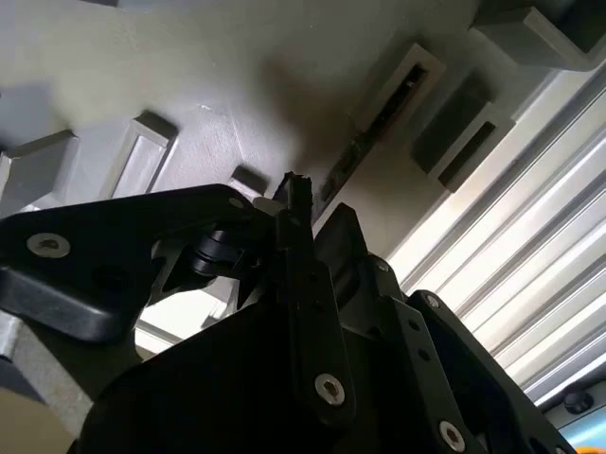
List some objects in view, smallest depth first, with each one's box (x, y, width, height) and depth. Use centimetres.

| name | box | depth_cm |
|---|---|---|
| gray slotted block | [473, 0, 133, 71] | 12.5 |
| gray slotted block | [352, 44, 94, 87] | 14.2 |
| gray slotted block | [413, 90, 102, 102] | 14.4 |
| gray slotted block | [0, 131, 79, 86] | 15.3 |
| gray slotted block | [103, 112, 75, 87] | 16.2 |
| gray slotted block | [227, 165, 41, 36] | 17.5 |
| black knob | [563, 390, 31, 24] | 23.4 |

